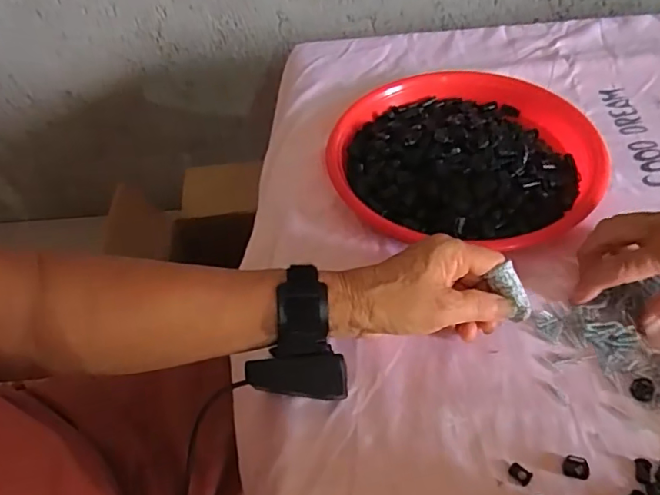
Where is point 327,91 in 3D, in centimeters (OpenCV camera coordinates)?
(-0.3, -17.8, 63.0)

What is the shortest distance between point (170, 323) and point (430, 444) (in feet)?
0.632

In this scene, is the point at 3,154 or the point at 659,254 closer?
the point at 659,254

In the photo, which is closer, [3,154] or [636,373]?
[636,373]

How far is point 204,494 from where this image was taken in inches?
17.78

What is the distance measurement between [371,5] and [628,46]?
39.9 cm

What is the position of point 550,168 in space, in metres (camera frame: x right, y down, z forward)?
(0.205, -0.073, 0.513)

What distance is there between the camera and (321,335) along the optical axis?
0.387 meters

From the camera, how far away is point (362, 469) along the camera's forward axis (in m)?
0.365

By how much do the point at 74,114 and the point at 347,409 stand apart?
2.845 ft

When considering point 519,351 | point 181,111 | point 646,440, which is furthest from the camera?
point 181,111

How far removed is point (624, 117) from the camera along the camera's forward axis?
0.580 meters

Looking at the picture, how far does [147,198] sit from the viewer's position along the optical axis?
1.152 meters

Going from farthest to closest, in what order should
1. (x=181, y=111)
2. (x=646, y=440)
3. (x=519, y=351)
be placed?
(x=181, y=111)
(x=519, y=351)
(x=646, y=440)

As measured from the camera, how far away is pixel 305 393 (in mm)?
395

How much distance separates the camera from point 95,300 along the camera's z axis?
1.179ft

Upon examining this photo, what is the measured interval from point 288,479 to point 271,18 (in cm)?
74.8

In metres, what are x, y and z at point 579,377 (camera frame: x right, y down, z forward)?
(0.179, 0.093, 0.395)

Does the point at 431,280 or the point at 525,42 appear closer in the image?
the point at 431,280

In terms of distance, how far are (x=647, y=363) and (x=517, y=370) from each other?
0.091 meters

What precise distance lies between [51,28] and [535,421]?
35.21 inches

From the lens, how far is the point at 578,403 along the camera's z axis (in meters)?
0.382

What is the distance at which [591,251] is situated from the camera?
434 mm
